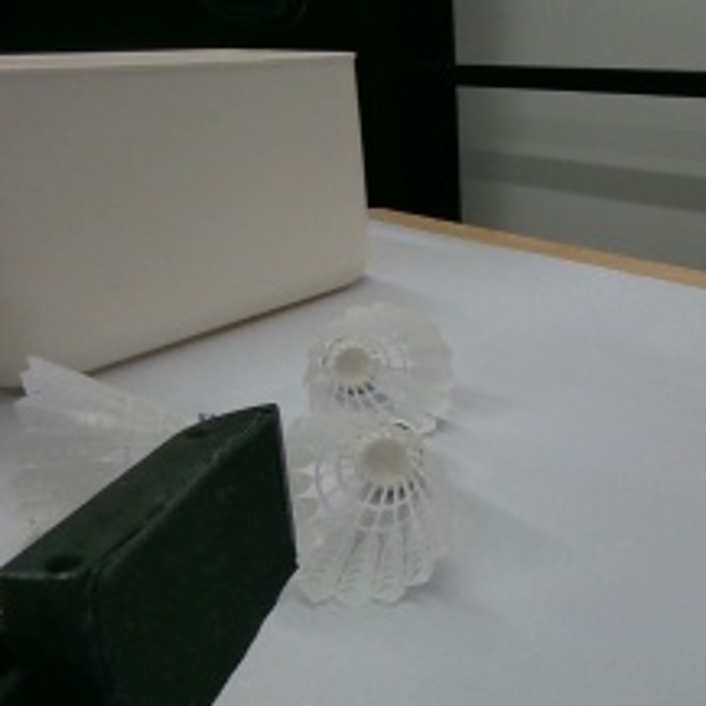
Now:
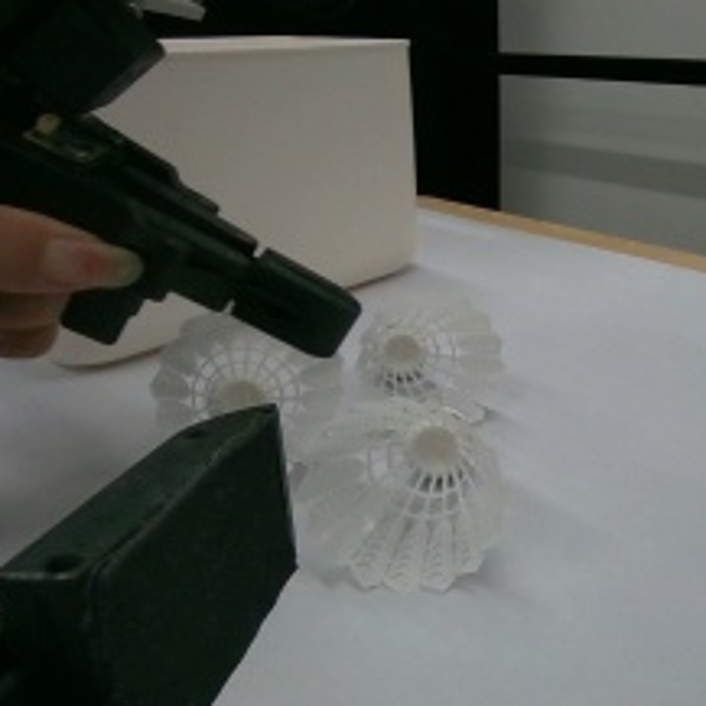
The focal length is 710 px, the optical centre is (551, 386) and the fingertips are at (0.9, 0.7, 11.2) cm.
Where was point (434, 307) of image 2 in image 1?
[385, 319]
